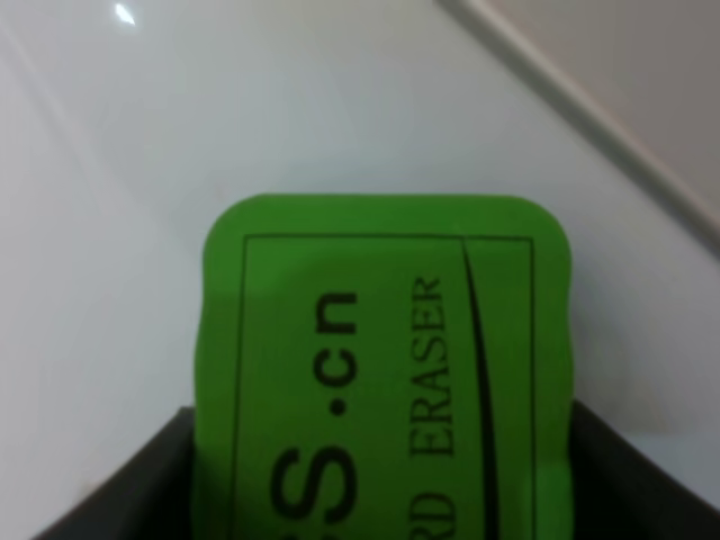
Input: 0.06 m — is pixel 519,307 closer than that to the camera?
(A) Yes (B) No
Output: B
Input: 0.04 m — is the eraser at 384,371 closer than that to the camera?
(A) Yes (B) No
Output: B
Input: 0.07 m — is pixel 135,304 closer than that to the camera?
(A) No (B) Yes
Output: A
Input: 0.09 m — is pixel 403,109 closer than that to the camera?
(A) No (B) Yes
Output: A
